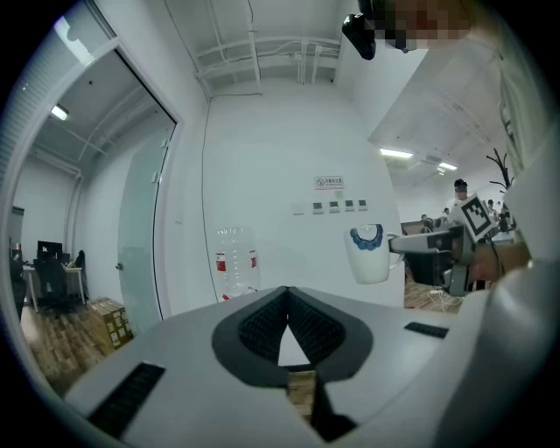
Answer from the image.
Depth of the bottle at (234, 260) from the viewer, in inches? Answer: 26.8 inches
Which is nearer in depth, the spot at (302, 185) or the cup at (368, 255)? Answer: the cup at (368, 255)
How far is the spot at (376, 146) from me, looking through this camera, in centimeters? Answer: 108.5 centimeters
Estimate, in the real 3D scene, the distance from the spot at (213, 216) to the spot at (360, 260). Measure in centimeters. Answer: 106.1 centimeters
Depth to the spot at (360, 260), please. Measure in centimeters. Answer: 20.0 centimeters
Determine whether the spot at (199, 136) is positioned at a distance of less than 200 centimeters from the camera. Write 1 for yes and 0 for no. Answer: 1
